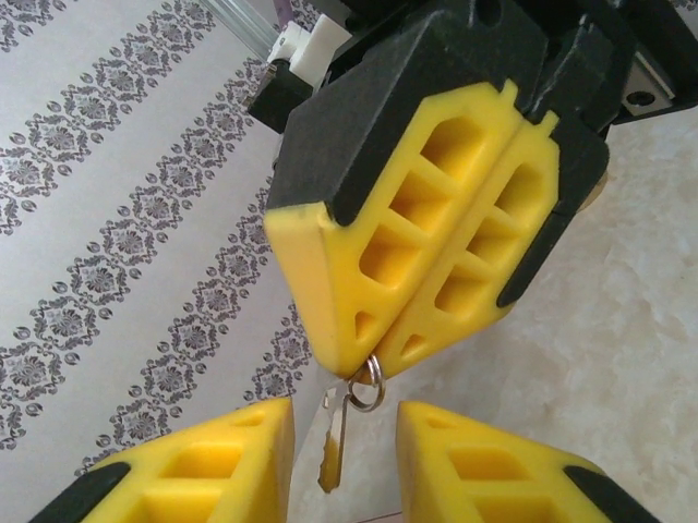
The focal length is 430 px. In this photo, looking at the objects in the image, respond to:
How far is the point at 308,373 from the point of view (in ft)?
2.133

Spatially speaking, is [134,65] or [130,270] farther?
[134,65]

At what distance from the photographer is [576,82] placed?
7.7cm

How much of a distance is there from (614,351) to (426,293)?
1.130ft

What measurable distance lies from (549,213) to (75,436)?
54.9cm

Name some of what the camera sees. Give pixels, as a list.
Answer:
- key (334, 437)

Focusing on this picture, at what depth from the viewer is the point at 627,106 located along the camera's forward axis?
10.6 cm

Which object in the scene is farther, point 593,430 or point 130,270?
point 130,270

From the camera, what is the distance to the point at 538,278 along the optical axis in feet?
1.511

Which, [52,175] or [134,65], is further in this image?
[134,65]

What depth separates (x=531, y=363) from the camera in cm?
40.3

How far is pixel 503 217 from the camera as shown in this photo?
0.083 meters

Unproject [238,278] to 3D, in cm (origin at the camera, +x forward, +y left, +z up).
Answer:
(62.1, 15.4, -2.4)

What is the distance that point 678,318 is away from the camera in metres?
0.329

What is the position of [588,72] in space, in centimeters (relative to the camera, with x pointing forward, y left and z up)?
(7.7, -4.4, 3.4)

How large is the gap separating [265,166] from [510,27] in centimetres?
64.8

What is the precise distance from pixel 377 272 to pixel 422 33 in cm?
4.2

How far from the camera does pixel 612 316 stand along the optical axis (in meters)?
0.371
